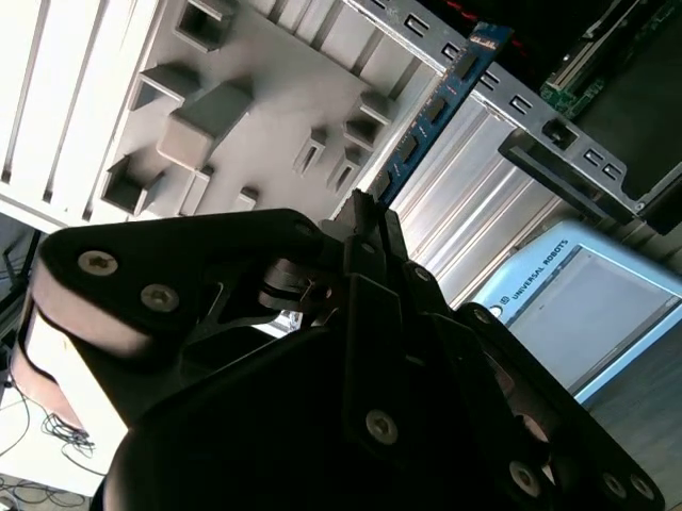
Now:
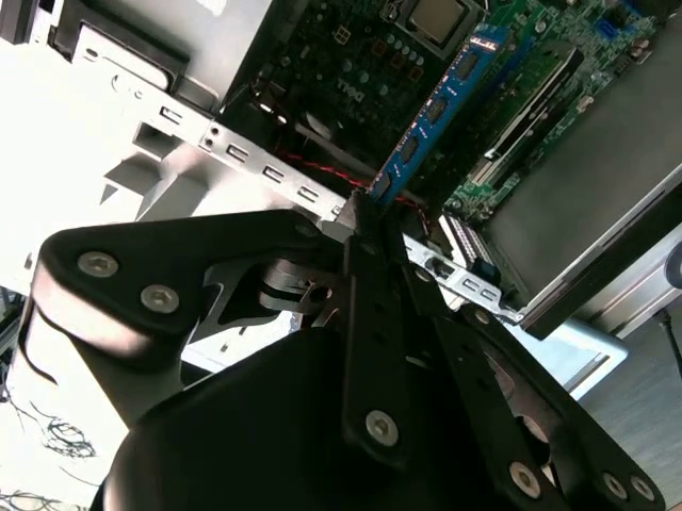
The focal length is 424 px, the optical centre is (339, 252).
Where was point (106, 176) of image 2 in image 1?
[143, 73]
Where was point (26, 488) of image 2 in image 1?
[30, 478]
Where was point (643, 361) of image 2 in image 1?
[663, 345]
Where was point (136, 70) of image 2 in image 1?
out of view
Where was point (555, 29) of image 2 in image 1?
out of view
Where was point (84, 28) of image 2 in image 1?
out of view
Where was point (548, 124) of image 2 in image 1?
[644, 14]
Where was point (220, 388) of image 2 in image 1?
on the gripper
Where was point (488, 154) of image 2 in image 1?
[588, 33]
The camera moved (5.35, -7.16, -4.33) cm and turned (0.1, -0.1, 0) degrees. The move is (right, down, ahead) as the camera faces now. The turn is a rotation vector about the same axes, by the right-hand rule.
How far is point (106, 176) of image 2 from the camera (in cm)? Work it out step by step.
In image 1: (143, 73)
Lens distortion: small
Corrected for the turn = (143, 73) rotated by (-0.1, 0.1, 0) degrees = (144, 74)
Disparity in y = 74 - 176 = -102 px
Pixels from centre = 74 - 252 = -178 px
Depth = (focal length · move down - pixels from centre · move ahead) / disparity = (424 · (-7.16) - (-178) · (-4.33)) / (-102) = (-3035.84 - 770.74) / (-102) = -3806.58 / (-102) = 37.3 cm
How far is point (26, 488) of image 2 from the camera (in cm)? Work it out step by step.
In image 1: (30, 478)
Lens distortion: small
Corrected for the turn = (30, 478) rotated by (-0.1, 0.1, 0) degrees = (31, 479)
Disparity in y = 479 - 488 = -9 px, too small to triangulate
Estimated depth ≈ 193.4 cm
